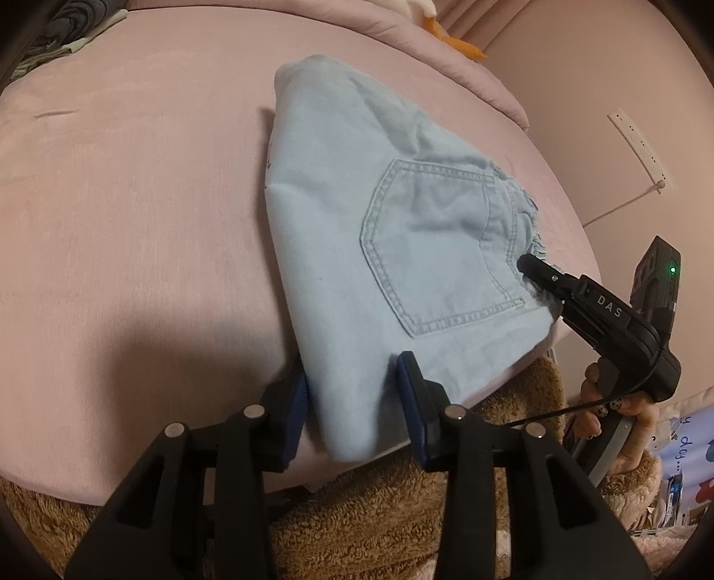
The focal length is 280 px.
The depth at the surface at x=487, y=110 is 53 cm.
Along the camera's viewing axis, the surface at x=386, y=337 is 13 cm out.
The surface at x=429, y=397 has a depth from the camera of 9 cm.
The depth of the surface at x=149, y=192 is 10 cm.
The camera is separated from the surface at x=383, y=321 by 13 cm.
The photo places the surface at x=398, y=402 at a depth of 12 cm.
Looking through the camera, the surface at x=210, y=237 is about 11 cm away.
